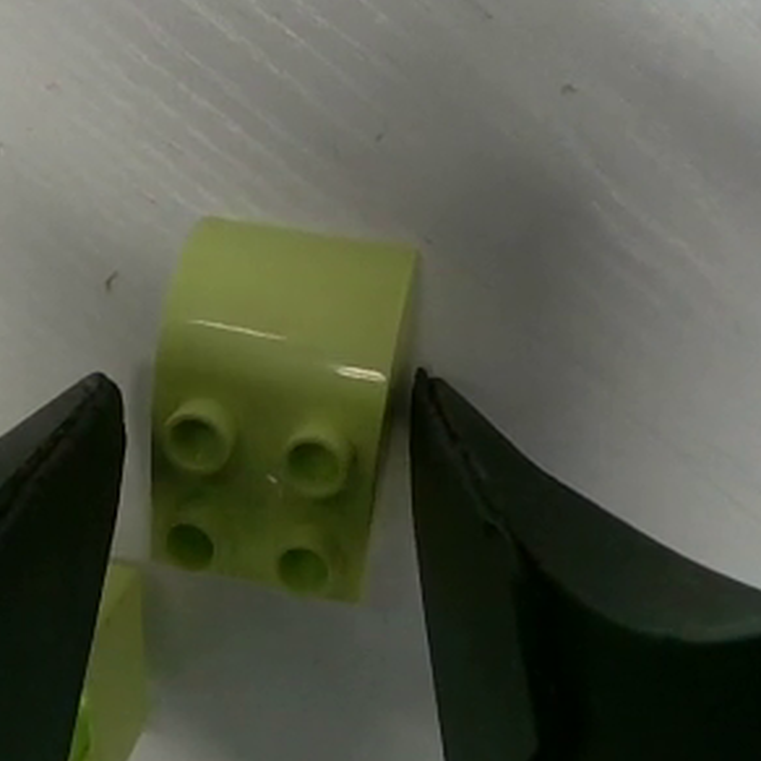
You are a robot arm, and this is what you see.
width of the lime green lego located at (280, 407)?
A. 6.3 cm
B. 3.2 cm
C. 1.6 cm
B.
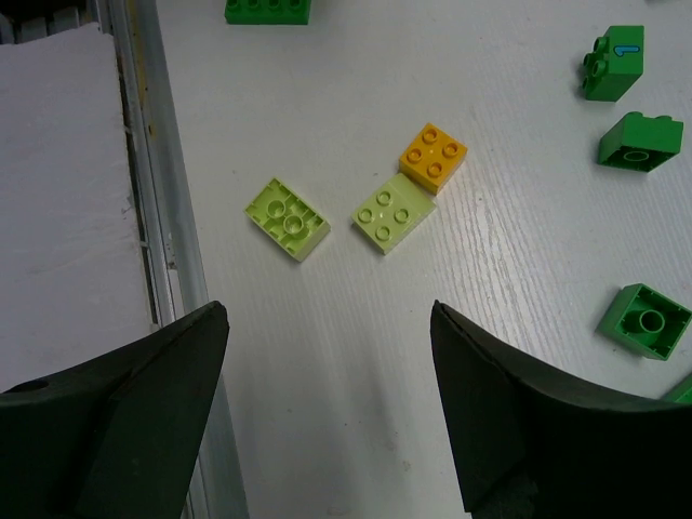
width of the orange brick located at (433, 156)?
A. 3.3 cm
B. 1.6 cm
A.
